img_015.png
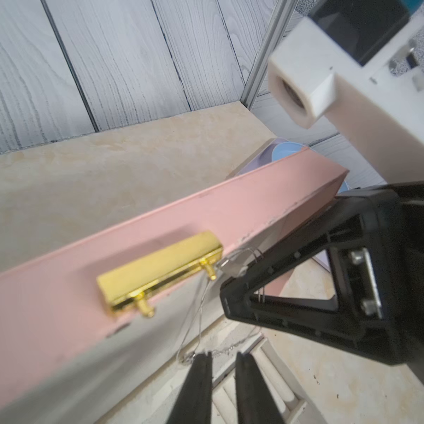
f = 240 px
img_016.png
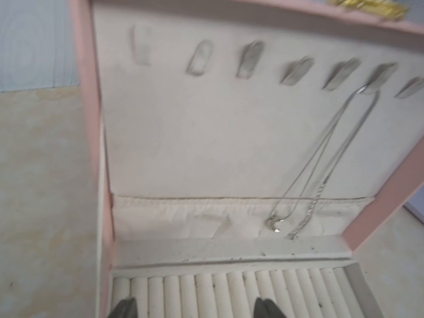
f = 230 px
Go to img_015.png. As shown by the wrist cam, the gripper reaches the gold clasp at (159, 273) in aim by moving up.
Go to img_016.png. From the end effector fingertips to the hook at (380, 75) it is 0.151 m.
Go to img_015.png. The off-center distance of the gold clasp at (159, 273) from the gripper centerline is 0.014 m left.
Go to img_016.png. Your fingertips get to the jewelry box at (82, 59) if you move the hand 0.043 m left, 0.083 m up and 0.044 m forward.
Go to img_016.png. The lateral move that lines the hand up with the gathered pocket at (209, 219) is 0.018 m right.
